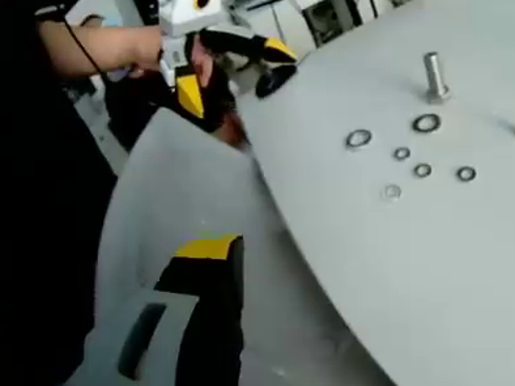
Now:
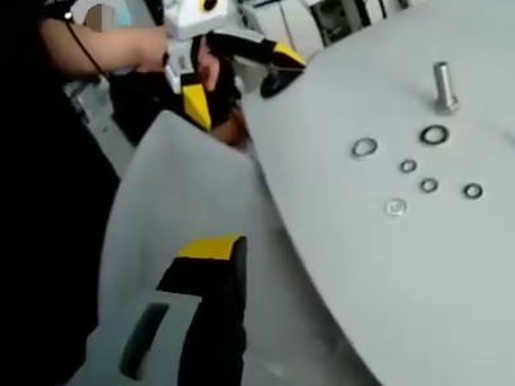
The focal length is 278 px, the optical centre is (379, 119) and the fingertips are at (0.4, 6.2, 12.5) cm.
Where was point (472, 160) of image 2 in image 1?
[464, 146]
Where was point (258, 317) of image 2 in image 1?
[255, 317]
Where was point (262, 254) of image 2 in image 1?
[260, 251]
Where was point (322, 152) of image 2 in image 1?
[317, 145]
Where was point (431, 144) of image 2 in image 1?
[424, 132]
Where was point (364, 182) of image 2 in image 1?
[358, 172]
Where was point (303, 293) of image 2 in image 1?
[306, 290]
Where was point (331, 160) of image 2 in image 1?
[326, 152]
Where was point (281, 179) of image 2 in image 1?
[278, 175]
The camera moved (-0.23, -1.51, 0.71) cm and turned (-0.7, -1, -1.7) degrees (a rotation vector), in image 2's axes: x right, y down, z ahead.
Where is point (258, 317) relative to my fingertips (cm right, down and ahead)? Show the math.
In image 1: (255, 317)
Lens distortion: too large to triangulate
Estimated depth: about 18.6 cm
Right of the camera: about -10.9 cm
Down from the camera: about 17.8 cm
From the fingertips = (right, down, depth) - fingertips = (-10.9, 17.8, 18.6) - (0.4, 6.2, 12.5) = (-11.3, 11.6, 6.1) cm
Between the fingers? no
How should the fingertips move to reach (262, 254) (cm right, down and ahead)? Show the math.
In image 1: (260, 251)
Lens distortion: too large to triangulate
Estimated depth: about 24.8 cm
Right of the camera: about -12.3 cm
Down from the camera: about 14.1 cm
From the fingertips = (right, down, depth) - fingertips = (-12.3, 14.1, 24.8) - (0.4, 6.2, 12.5) = (-12.7, 7.9, 12.3) cm
Between the fingers? no
